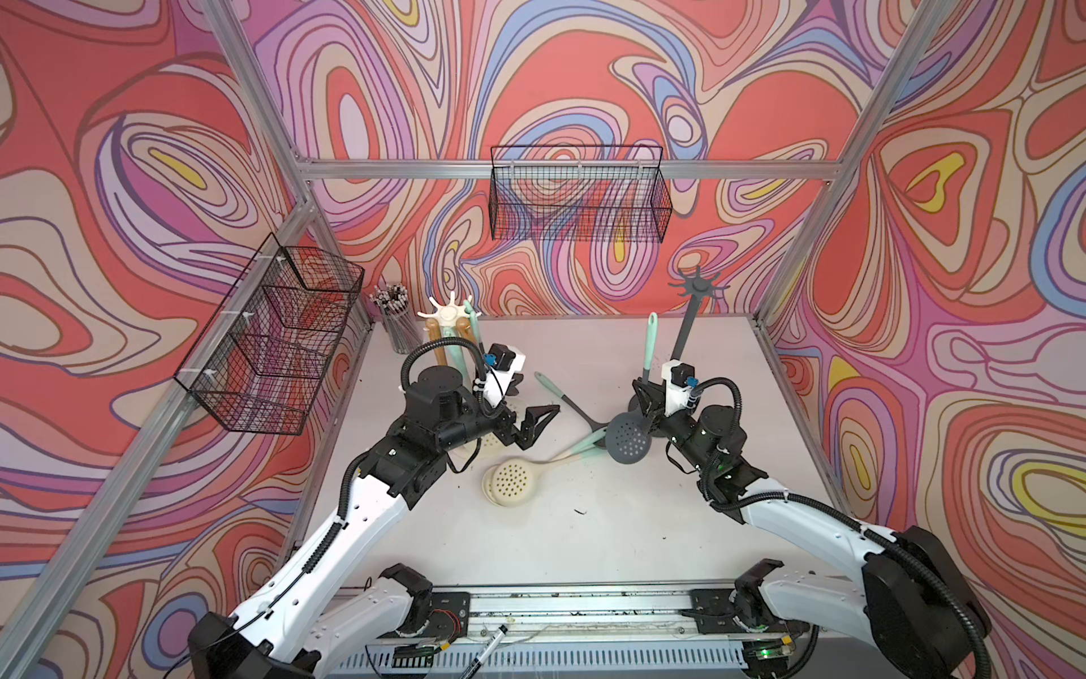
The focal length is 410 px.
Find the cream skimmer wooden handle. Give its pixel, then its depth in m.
(463, 326), 0.650 m
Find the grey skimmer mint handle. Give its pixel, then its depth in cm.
(473, 317), 67.5 cm
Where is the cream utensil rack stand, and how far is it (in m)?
(449, 313), 0.677 m
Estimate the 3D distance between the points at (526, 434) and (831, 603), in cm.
44.5
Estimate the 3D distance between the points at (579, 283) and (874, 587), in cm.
91.6
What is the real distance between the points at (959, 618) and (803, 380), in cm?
77.9
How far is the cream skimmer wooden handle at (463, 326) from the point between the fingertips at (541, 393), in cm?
16.8
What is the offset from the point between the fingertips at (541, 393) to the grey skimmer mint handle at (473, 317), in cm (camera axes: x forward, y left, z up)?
-1.4, 11.0, 12.5
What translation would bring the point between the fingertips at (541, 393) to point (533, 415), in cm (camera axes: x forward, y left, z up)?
-10.0, 1.1, -2.3
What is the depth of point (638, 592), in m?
0.78
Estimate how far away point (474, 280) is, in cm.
116.5
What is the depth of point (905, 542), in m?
0.45
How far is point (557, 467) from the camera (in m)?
0.92
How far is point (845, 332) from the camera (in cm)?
91.8
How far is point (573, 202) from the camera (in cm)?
99.6
